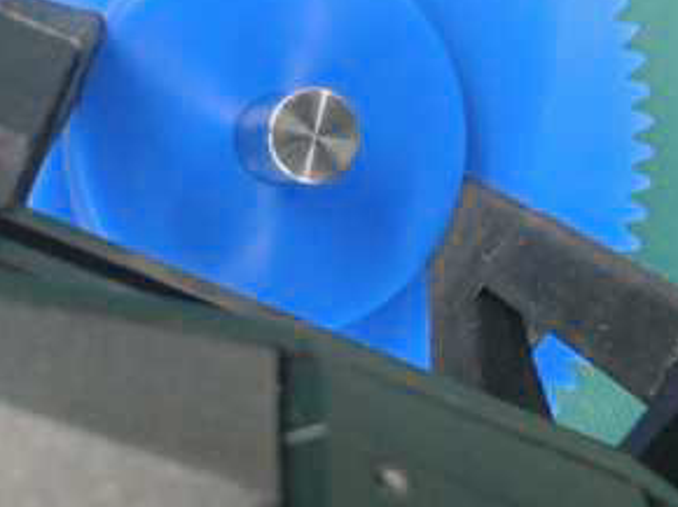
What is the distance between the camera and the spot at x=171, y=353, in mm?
Looks like 101 millimetres.
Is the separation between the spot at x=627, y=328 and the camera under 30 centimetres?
Yes.
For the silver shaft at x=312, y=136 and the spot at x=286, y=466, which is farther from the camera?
It's the silver shaft at x=312, y=136.
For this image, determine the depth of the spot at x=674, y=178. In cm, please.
Looks like 27.5 centimetres.
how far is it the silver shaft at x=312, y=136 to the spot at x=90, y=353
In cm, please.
Roughly 7.8 centimetres in a straight line.
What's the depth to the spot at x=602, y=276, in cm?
About 16.3 centimetres from the camera.
